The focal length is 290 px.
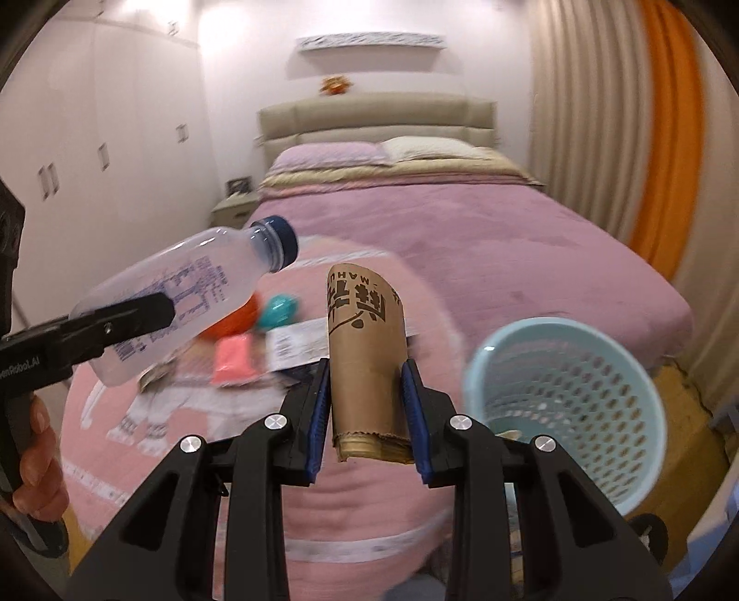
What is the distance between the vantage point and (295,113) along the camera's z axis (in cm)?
170.2

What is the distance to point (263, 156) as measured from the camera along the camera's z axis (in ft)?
6.607

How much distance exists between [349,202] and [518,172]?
1.154 meters

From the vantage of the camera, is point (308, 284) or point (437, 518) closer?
point (437, 518)

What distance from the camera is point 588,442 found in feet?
0.941

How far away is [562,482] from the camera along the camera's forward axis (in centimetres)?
5.2

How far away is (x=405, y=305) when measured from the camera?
1.094 feet

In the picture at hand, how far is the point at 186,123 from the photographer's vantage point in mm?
1425

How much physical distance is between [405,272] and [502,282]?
418 millimetres

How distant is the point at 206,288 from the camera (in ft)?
0.451

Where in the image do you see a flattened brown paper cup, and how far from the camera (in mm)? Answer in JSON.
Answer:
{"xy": [367, 365], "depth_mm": 104}

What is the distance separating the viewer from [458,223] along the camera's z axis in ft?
3.340

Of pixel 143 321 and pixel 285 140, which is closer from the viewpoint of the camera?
pixel 143 321

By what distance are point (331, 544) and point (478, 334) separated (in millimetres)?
486

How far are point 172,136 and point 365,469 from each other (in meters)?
2.066

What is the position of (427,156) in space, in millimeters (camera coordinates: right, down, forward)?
(349, -878, 1550)

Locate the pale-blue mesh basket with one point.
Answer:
[566, 412]

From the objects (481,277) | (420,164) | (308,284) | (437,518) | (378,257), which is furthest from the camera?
(420,164)

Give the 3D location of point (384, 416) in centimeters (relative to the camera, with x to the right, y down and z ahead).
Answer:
(0.5, 4.0, 9.3)
